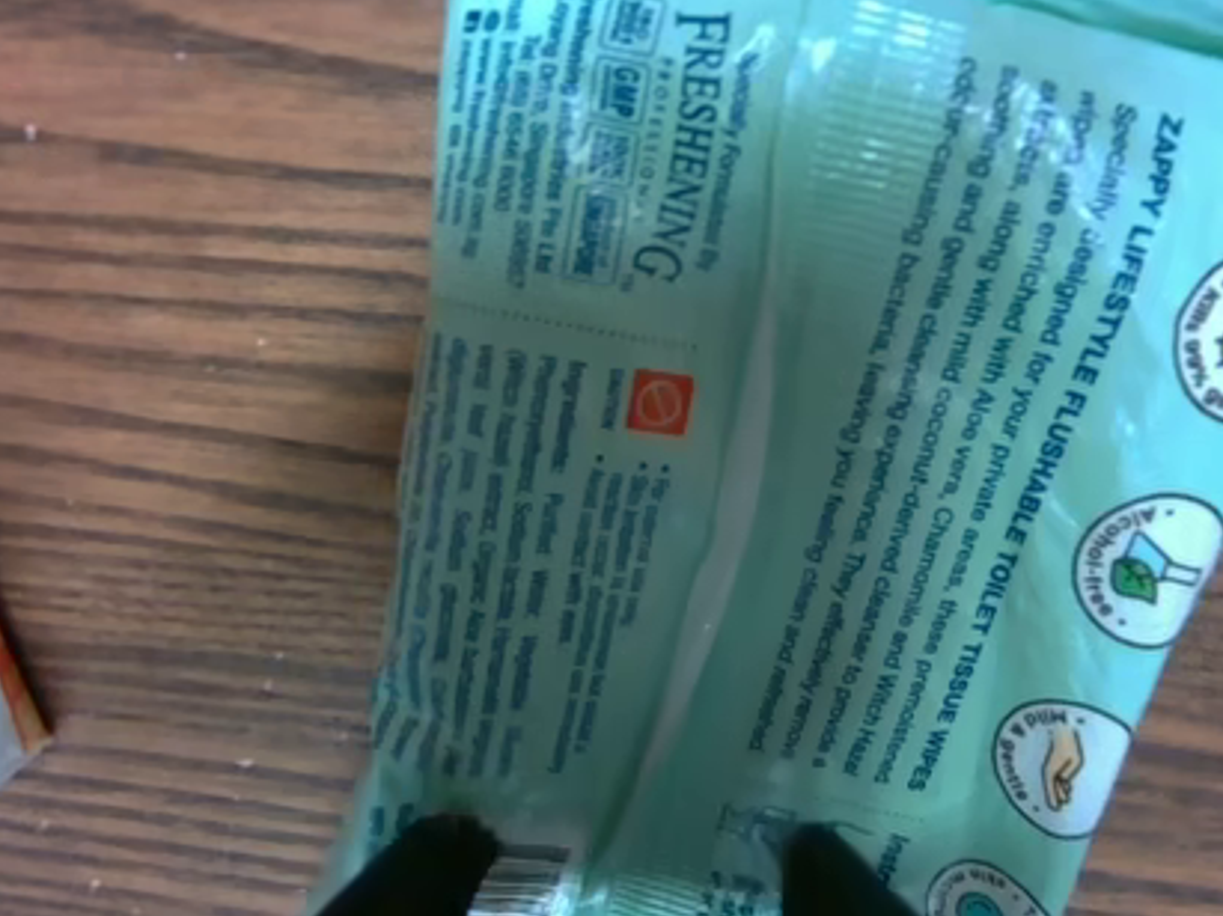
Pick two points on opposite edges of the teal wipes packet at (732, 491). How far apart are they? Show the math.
Real size ≈ 6.6 cm
Edge pixels: (409, 446), (1219, 561)
Size in the image = √((1219 - 409)² + (561 - 446)²) = 818 px
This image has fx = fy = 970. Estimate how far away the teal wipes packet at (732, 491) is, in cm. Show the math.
Distance from the camera = focal length · real size / size in the image = 970 · 6.6 / 818 = 7.8 cm
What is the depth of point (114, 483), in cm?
11.2
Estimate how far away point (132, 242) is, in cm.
10.6
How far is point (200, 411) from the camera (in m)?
0.109
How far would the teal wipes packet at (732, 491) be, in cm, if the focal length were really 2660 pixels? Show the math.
Distance from the camera = focal length · real size / size in the image = 2660 · 6.6 / 818 = 21.5 cm
